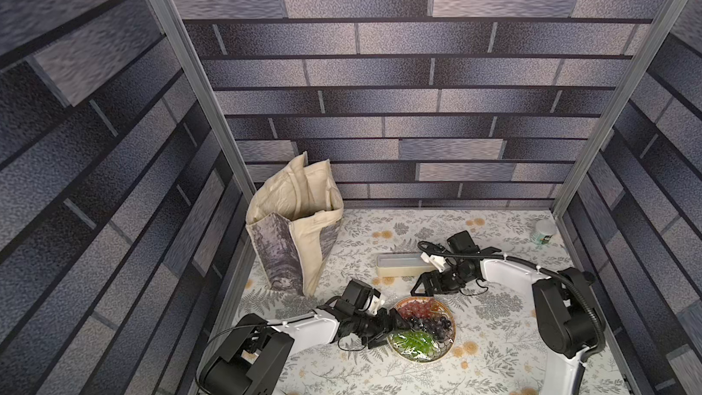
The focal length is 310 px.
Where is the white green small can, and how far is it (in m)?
(544, 229), 1.085 m
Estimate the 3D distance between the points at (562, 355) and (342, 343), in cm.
57.8
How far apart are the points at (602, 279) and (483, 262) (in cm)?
57.0
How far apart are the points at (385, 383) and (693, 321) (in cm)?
73.7
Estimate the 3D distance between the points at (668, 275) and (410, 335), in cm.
66.0
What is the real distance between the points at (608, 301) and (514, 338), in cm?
34.5
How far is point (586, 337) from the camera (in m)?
0.525
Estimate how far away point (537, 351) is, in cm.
88.3
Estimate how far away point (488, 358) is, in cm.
87.3
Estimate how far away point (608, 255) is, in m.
0.980
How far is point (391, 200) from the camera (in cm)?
125.1
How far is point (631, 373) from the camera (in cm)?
89.3
